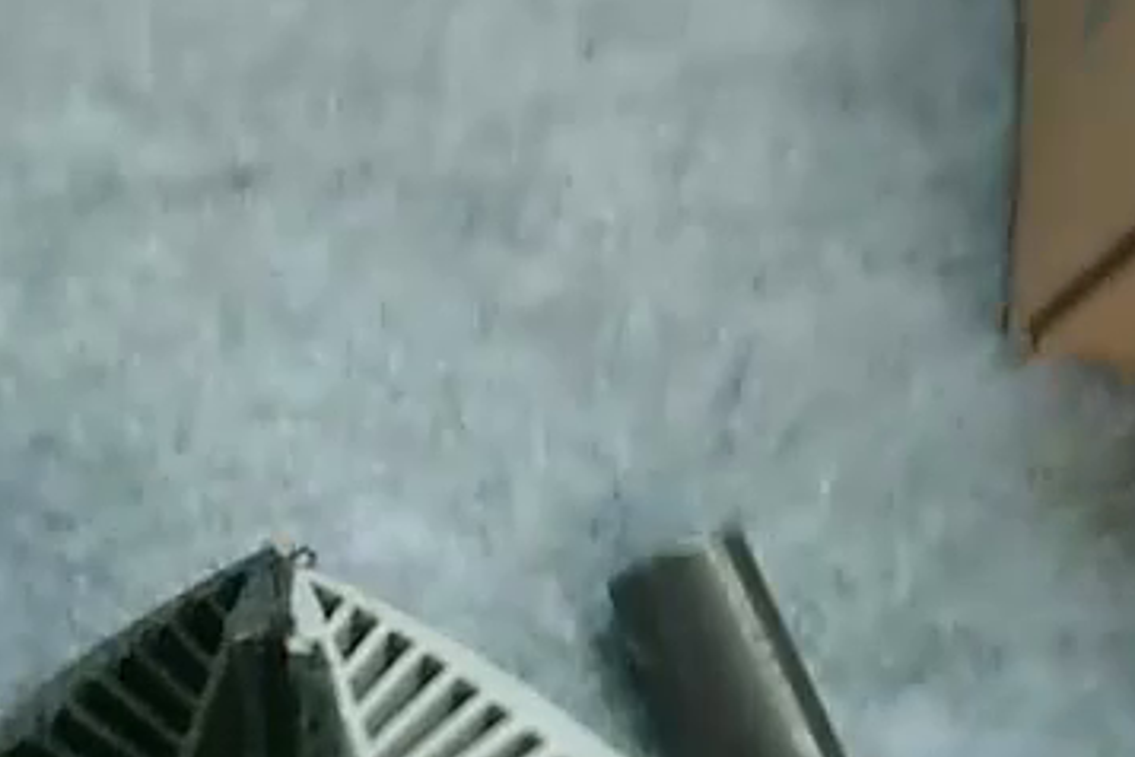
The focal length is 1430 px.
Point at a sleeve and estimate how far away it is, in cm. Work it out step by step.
Pixel: (732, 685)
Edges: (654, 725), (802, 658)
Size in the image = √((802 - 654)² + (725 - 658)²) = 162 px
True size ≈ 1.8 cm
Depth = focal length · true size / size in the image = 1430 · 1.8 / 162 = 15.9 cm
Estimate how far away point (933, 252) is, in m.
0.197
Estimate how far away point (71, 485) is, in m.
0.186
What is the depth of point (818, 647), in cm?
17.6
